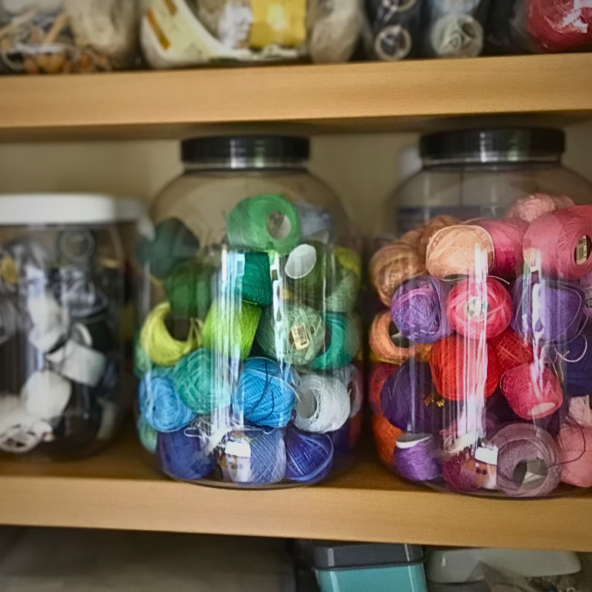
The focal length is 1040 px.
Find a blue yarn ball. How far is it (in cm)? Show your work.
Position in the image: (265, 393)
Opposite edges: (262, 357), (268, 426)
Size in pixels = √((268 - 262)² + (426 - 357)²) = 69 px
True size ≈ 4.9 cm
Distance = focal length × true size / size in pixels = 1040 × 4.9 / 69 = 73.9 cm
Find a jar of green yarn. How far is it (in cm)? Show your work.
Position in the image: (247, 318)
Opposite edges: (245, 136), (252, 486)
Size in pixels = √((252 - 245)² + (486 - 136)²) = 350 px
True size ≈ 26.2 cm
Distance = focal length × true size / size in pixels = 1040 × 26.2 / 350 = 77.9 cm
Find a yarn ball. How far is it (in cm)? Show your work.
Position in the image: (412, 399)
Opposite edges: (401, 366), (425, 433)
Size in pixels = √((425 - 401)² + (433 - 366)²) = 71 px
True size ≈ 5.2 cm
Distance = focal length × true size / size in pixels = 1040 × 5.2 / 71 = 76.2 cm
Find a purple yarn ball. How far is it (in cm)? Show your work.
Position in the image: (547, 309)
Opposite edges: (513, 300), (585, 318)
Size in pixels = √((585 - 513)² + (318 - 300)²) = 74 px
True size ≈ 5.4 cm
Distance = focal length × true size / size in pixels = 1040 × 5.4 / 74 = 75.9 cm
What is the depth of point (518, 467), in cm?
73.6
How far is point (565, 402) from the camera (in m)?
0.745
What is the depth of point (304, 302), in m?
0.775
